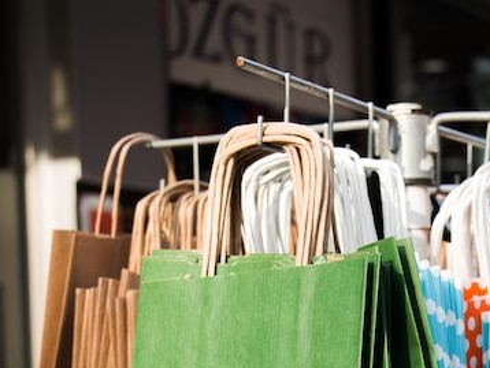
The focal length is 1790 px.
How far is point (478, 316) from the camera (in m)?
1.146
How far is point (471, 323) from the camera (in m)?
1.145
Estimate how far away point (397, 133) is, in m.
1.215
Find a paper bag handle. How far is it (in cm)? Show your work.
Pixel: (303, 182)
Edge pixels: (204, 238), (327, 144)
Size in pixels = sqrt((327 - 204)**2 + (238 - 144)**2) = 155 px
Real size ~ 9.3 cm
Depth = focal length * real size / size in pixels = 1790 * 9.3 / 155 = 107.4 cm
